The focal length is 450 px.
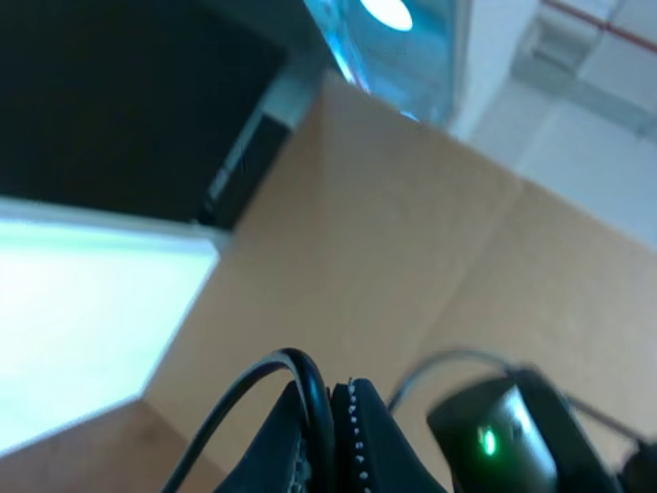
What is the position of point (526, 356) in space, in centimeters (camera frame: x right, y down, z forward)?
(33.4, 18.6, 74.5)

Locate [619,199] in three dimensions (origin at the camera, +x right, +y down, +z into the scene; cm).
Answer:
(203.5, -33.1, 307.8)

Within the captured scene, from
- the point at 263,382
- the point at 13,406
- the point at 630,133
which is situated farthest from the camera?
the point at 630,133

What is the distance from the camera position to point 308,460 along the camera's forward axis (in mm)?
71

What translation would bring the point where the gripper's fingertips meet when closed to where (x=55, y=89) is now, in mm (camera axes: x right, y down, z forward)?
(-306, -210, 402)

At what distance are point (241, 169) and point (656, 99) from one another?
10.676 feet

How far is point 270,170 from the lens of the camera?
869 millimetres

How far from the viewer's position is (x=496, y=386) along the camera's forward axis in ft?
0.781

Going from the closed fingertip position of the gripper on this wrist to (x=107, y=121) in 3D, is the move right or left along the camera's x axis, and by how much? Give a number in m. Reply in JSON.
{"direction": "left", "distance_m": 0.286}

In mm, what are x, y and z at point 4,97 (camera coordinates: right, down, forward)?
(-334, -153, 455)

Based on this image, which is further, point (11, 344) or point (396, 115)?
point (396, 115)

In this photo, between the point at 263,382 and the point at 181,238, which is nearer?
the point at 181,238

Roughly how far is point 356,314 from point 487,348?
9.24 inches

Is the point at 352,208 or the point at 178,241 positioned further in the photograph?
the point at 352,208

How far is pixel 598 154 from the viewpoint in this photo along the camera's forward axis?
3104 millimetres

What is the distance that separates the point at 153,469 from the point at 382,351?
0.454 meters

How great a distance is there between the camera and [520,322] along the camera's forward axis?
0.747 meters

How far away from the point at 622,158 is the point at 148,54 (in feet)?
11.149

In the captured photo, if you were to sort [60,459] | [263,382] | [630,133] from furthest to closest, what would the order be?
1. [630,133]
2. [263,382]
3. [60,459]

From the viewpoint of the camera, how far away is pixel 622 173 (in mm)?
3070

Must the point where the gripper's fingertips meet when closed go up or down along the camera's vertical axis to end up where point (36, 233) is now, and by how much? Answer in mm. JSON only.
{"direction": "up", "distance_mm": 49}

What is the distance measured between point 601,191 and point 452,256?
2917mm

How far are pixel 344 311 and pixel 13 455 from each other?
1.823 ft

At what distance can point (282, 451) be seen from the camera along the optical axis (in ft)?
0.209

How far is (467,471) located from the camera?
0.211 meters

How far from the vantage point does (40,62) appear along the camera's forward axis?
0.470 metres

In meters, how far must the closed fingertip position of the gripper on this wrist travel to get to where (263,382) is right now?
0.808
